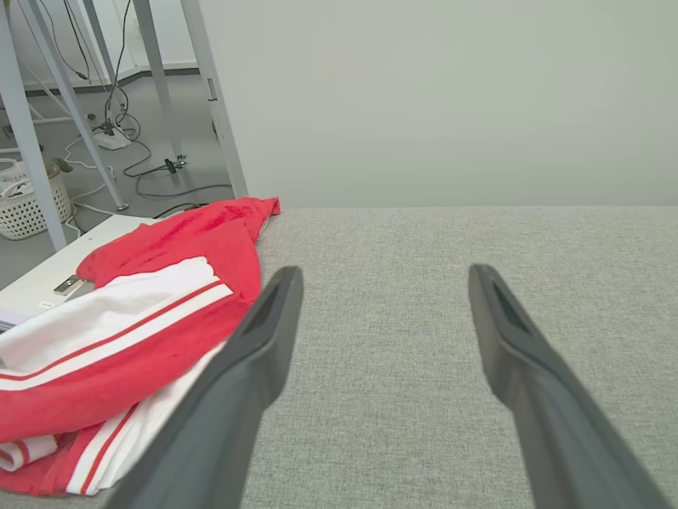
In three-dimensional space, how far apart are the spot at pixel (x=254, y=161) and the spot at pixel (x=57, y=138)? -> Looks like 1.842 m.
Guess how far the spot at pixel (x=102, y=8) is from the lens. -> I'd say 2.527 m.
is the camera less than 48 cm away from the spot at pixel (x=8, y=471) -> Yep.
